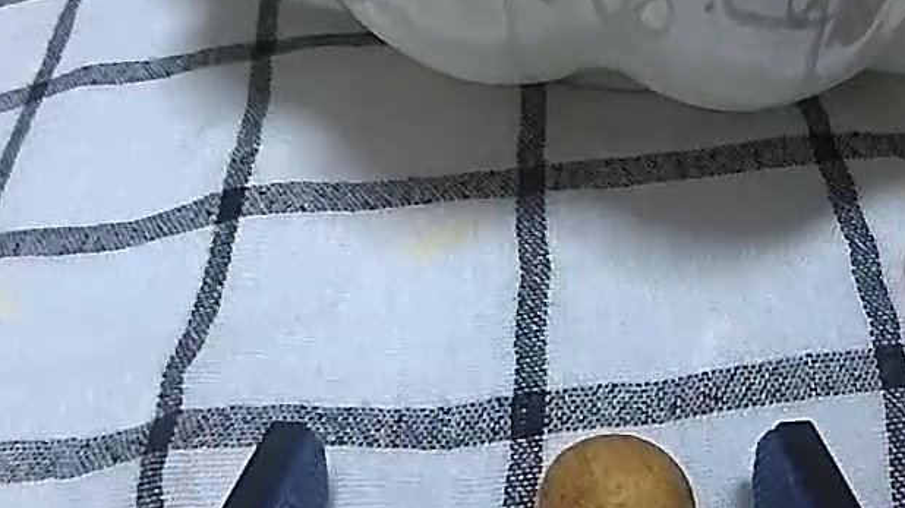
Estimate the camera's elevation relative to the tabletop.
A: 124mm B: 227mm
A: 124mm
